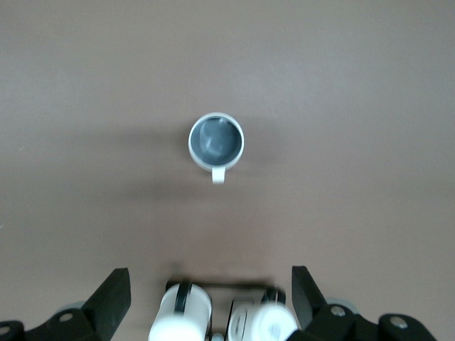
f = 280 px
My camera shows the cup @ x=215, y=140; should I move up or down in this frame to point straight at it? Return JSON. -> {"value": "up"}
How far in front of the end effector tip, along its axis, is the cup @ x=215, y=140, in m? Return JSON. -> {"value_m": 0.339}
